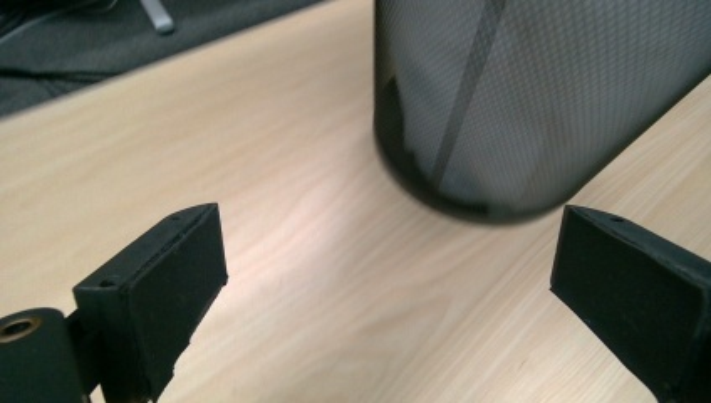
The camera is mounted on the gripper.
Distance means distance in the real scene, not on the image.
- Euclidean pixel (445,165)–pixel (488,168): 2.9 cm
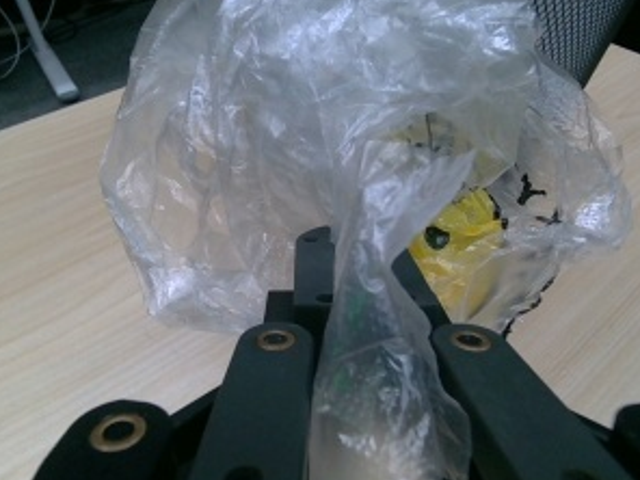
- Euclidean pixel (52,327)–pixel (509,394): 29.2 cm
